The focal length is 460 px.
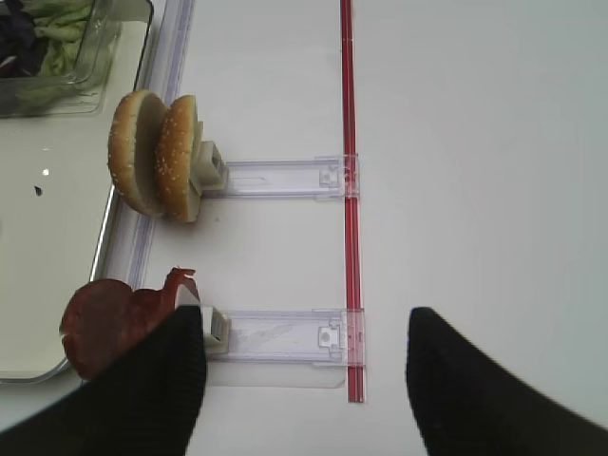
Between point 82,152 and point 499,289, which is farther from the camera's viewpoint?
point 82,152

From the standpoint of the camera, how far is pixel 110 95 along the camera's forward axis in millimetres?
433

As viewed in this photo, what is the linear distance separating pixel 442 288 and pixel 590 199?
0.453ft

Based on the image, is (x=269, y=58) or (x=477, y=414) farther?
(x=269, y=58)

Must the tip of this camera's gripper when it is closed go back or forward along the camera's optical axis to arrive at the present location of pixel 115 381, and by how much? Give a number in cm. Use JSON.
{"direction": "back", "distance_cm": 3.8}

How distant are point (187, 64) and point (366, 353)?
0.31m

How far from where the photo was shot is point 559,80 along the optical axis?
41.1 centimetres

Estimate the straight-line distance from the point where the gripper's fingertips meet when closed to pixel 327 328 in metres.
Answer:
0.21

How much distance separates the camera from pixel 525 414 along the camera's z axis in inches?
2.82

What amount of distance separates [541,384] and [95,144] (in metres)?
0.39

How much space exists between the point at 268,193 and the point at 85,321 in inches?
6.38

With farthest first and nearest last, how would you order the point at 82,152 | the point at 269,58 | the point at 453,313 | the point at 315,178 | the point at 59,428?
the point at 269,58 → the point at 82,152 → the point at 315,178 → the point at 453,313 → the point at 59,428

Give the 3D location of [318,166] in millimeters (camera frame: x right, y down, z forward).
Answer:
(10, -39, 386)

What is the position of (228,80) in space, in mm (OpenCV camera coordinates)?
(-73, -125, 435)

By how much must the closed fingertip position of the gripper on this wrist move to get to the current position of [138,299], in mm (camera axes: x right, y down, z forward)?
(-105, 21, 171)

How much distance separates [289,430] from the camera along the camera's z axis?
29.7cm

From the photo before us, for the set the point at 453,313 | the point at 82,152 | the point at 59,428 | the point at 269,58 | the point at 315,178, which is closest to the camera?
the point at 59,428

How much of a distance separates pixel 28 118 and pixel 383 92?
1.060 ft

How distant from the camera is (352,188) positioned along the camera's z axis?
375mm

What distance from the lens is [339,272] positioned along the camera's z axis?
343mm

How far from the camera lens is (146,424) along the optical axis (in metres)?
0.08

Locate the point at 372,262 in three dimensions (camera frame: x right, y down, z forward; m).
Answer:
(0.049, 0.037, 0.345)

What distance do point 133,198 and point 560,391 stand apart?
30.4 centimetres

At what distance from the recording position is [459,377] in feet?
0.28

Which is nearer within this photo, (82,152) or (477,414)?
(477,414)

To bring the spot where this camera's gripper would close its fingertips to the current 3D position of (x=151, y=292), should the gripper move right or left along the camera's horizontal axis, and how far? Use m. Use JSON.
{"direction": "left", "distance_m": 0.098}

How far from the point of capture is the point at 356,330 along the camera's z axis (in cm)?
32.2
